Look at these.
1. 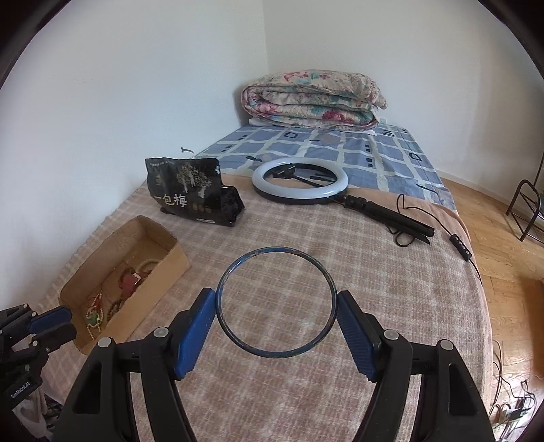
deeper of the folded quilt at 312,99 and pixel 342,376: the folded quilt at 312,99
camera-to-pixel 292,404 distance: 18.8 centimeters
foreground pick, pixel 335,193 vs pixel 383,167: pixel 335,193
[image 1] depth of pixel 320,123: 95.4 centimeters
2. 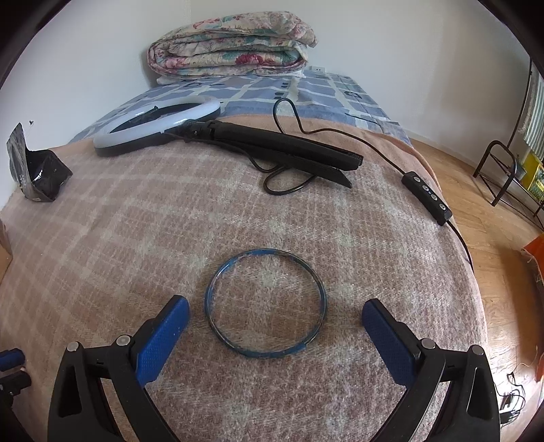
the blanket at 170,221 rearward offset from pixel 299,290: 3.2 centimeters
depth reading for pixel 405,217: 16.3 centimeters
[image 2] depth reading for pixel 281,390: 8.5 centimeters
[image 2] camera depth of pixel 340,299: 11.7 centimeters
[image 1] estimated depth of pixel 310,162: 61.4 centimeters
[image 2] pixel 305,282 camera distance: 12.5 centimeters
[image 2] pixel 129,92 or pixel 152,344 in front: pixel 152,344
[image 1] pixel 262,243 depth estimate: 38.5 centimeters
